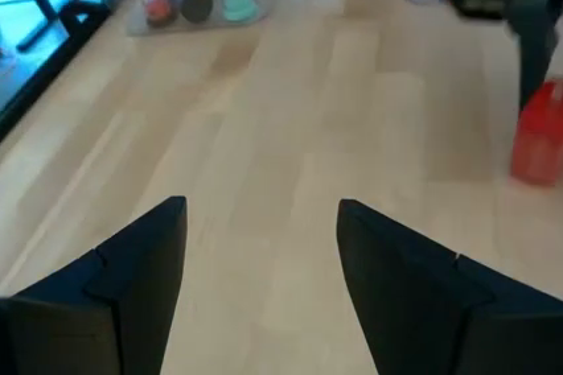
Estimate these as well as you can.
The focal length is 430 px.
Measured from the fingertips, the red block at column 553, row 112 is 251 mm away.
